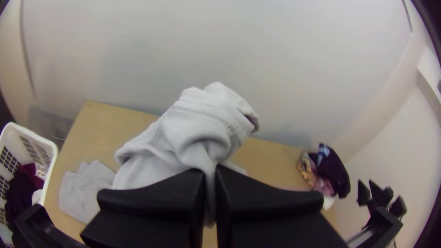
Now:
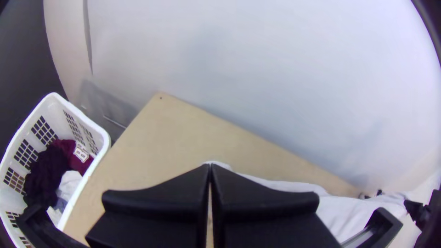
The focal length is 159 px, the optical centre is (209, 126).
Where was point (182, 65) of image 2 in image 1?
[100, 75]
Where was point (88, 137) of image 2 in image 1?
[43, 154]
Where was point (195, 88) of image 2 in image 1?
[114, 91]
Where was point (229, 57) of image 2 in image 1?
[131, 60]
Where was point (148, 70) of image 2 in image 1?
[77, 86]
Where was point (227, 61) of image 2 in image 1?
[131, 63]
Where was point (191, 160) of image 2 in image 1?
[118, 150]
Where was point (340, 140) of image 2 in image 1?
[255, 106]
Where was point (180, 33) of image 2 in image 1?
[93, 50]
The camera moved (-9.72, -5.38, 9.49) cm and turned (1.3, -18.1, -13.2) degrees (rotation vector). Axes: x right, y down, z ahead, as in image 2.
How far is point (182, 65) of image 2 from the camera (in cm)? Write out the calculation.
Match in image 1: (100, 75)
Lens distortion: too large to triangulate
Depth ≈ 42.0 cm
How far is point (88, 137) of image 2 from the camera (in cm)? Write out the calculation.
Match in image 1: (43, 154)
Lens distortion: too large to triangulate
Depth ≈ 43.1 cm
